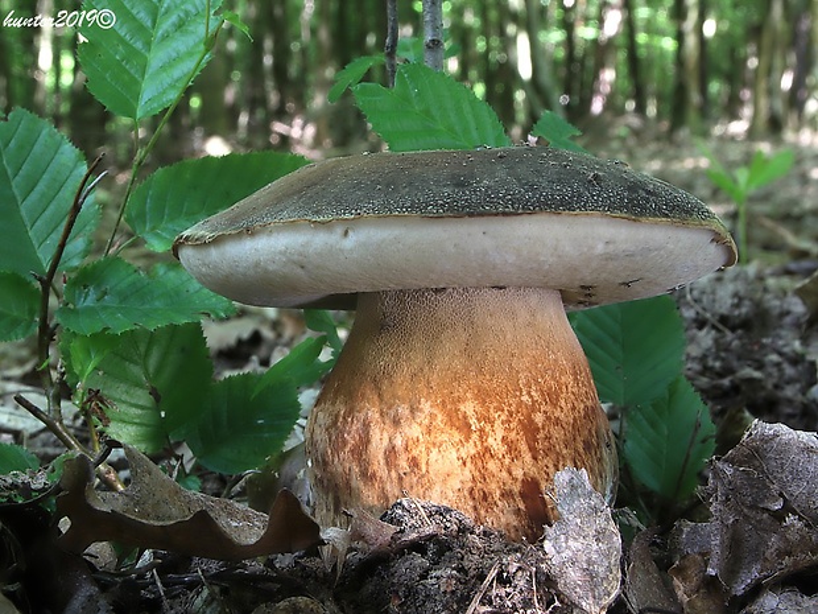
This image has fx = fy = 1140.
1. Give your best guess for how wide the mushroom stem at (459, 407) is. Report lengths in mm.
72
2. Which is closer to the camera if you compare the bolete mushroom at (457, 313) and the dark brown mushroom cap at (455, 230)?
dark brown mushroom cap
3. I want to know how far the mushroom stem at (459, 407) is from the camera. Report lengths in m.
0.276
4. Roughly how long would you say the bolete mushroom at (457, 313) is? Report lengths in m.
0.131
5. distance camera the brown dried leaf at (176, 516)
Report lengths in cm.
24.6
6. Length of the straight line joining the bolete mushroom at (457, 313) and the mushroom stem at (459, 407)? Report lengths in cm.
2.4
